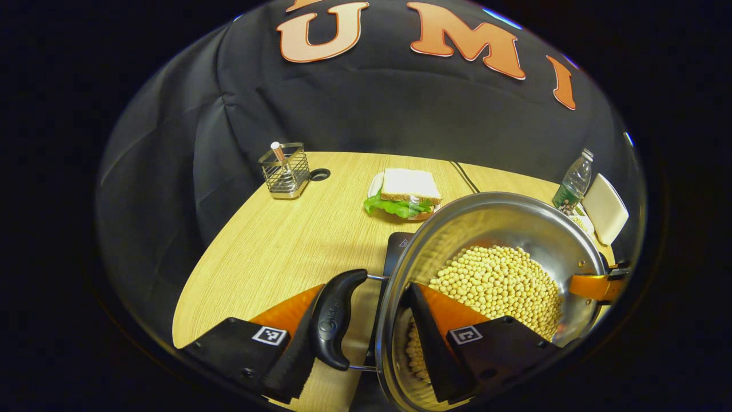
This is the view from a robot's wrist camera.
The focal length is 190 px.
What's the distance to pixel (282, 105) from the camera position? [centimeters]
49.1 cm
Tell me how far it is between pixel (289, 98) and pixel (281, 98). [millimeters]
34 mm
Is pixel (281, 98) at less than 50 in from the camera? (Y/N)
Y
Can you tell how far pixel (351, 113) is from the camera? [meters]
0.497 m
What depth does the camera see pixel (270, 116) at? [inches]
20.8 in
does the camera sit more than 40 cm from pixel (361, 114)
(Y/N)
Y
